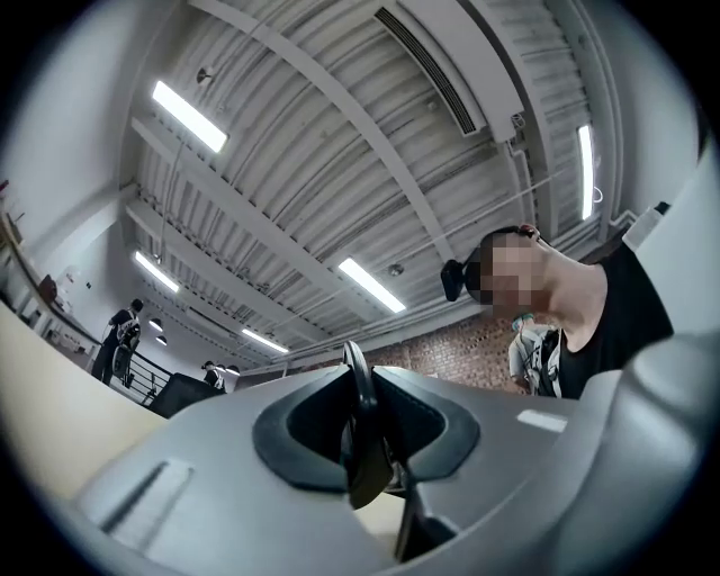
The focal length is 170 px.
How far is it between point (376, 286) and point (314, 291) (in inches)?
61.23

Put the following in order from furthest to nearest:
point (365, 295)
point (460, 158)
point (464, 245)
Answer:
point (365, 295), point (464, 245), point (460, 158)

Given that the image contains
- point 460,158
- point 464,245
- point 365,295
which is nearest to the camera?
point 460,158

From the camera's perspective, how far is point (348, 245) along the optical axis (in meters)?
2.486

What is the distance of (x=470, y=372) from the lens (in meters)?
1.992

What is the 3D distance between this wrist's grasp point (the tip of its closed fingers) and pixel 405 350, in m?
3.119

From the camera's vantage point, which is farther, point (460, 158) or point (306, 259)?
point (306, 259)

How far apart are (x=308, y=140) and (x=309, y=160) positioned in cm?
23.2

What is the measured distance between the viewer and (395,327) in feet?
10.214

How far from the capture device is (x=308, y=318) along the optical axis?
12.845 feet

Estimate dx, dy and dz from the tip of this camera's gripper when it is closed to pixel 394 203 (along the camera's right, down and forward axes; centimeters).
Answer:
(46.2, -109.8, 189.1)

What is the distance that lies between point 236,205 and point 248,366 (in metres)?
5.495

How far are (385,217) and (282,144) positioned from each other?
1.551 metres

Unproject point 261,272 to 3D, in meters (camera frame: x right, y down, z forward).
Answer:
(-1.819, -0.231, 2.956)

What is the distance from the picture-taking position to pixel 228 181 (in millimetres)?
1754

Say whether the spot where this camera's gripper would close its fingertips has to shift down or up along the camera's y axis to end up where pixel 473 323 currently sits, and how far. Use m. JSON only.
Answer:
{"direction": "down", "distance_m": 0.577}

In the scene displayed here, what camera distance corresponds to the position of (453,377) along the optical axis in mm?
2101

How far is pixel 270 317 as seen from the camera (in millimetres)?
3360

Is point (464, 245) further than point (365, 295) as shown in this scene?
No

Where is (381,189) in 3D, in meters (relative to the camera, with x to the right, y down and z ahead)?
(0.299, -1.165, 1.887)

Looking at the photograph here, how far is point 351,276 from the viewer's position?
205.7 centimetres

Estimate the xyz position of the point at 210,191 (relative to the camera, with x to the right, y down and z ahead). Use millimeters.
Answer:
(-1890, -1206, 1602)

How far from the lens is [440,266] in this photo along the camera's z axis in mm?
2651

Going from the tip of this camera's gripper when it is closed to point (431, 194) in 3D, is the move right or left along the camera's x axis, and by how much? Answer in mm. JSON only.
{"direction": "right", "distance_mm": 922}

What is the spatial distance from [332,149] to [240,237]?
200.1cm

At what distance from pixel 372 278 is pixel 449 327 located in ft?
5.587

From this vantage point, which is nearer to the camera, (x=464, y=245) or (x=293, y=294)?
(x=464, y=245)
